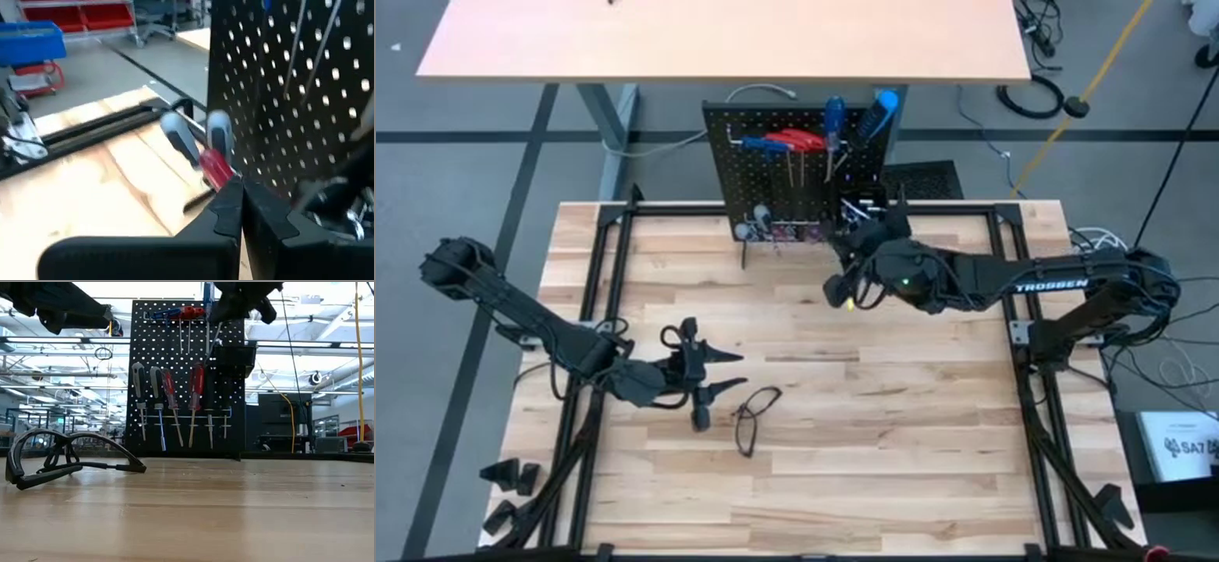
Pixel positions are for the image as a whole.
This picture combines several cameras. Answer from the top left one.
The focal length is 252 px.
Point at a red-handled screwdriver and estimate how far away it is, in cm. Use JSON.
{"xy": [215, 167], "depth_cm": 24.7}
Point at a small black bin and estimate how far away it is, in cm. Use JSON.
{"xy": [372, 206], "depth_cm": 18.6}
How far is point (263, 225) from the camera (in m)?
0.07
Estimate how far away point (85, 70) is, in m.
2.68
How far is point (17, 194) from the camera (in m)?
0.44
